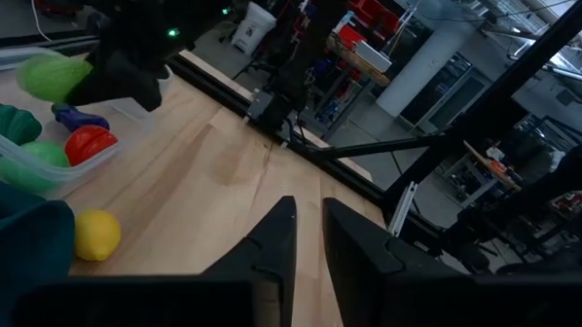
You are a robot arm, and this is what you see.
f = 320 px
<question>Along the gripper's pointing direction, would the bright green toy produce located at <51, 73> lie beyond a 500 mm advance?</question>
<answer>no</answer>
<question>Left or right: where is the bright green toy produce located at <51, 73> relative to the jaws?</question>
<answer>left</answer>
